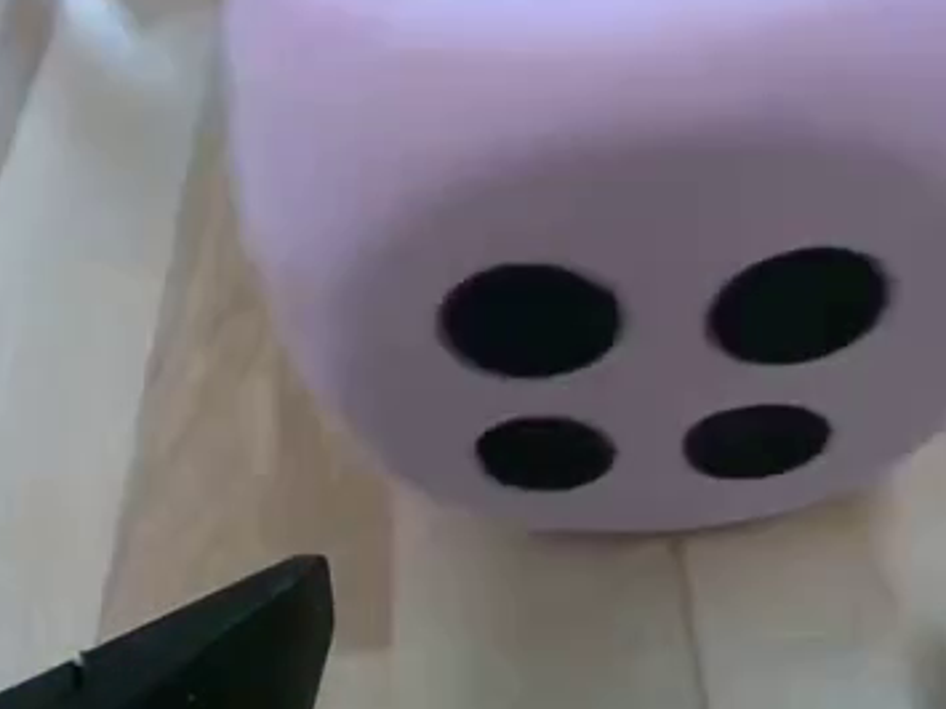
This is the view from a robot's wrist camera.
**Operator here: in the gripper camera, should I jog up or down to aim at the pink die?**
Up, as the camera sees it.

